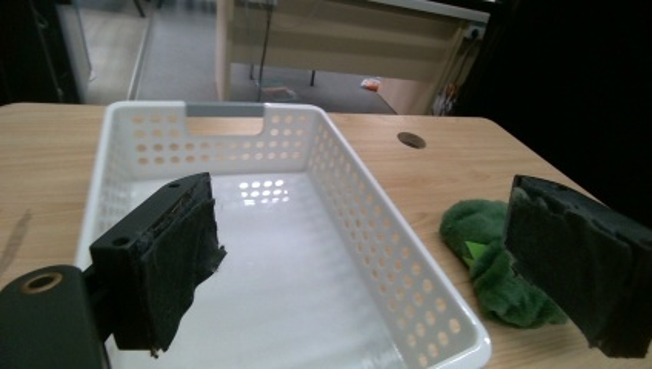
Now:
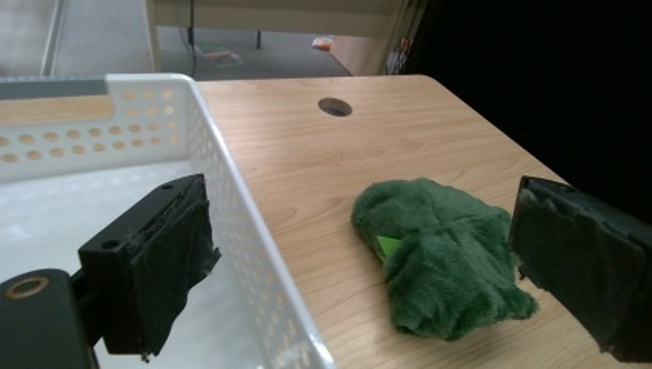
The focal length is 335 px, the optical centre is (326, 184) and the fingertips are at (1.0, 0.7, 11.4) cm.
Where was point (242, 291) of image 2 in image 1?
[370, 285]
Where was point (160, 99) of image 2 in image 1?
[296, 123]
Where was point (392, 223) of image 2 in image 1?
[479, 232]
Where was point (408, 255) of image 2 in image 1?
[495, 257]
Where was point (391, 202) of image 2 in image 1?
[477, 215]
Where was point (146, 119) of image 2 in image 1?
[282, 137]
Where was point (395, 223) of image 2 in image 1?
[482, 232]
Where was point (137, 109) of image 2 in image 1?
[278, 130]
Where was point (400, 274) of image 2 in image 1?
[488, 271]
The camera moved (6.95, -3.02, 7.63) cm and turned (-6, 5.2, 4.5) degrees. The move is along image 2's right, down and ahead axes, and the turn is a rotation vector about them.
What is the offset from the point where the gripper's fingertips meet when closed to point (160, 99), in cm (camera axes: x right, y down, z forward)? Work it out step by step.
In image 1: (296, 123)
Lens distortion: small
With the camera's turn undone = (296, 123) rotated by (6, -5.2, -4.5) degrees = (258, 89)
Shift in x = 258 - 160 = 98 px
Pixels from centre = 258 - 326 = -68 px
Depth = (focal length × move right - pixels from centre × move ahead) / shift = (335 × 6.95 - (-68) × 7.63) / 98 = (2328.25 - (-518.84)) / 98 = 2847.09 / 98 = 29.1 cm
Right of the camera = (x - centre x) × depth / focal length = (160 - 326) × 29.1 / 335 = -14.4 cm
Down from the camera = (y - centre y) × depth / focal length = (99 - 184) × 29.1 / 335 = -7.4 cm
From the fingertips = (right, down, depth) - fingertips = (-14.4, -7.4, 29.1) - (1.0, 0.7, 11.4) = (-15.4, -8.1, 17.7) cm
Between the fingers? no
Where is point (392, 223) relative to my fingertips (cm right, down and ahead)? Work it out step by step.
In image 1: (479, 232)
Lens distortion: small
With the camera's turn undone = (479, 232) rotated by (6, -5.2, -4.5) degrees = (444, 185)
Shift in x = 444 - 392 = 52 px
Pixels from centre = 444 - 326 = 118 px
Depth = (focal length × move right - pixels from centre × move ahead) / shift = (335 × 6.95 - 118 × 7.63) / 52 = (2328.25 - 900.34) / 52 = 1427.91 / 52 = 27.5 cm
Right of the camera = (x - centre x) × depth / focal length = (392 - 326) × 27.5 / 335 = 5.4 cm
Down from the camera = (y - centre y) × depth / focal length = (223 - 184) × 27.5 / 335 = 3.2 cm
From the fingertips = (right, down, depth) - fingertips = (5.4, 3.2, 27.5) - (1.0, 0.7, 11.4) = (4.4, 2.5, 16.1) cm
Between the fingers? no
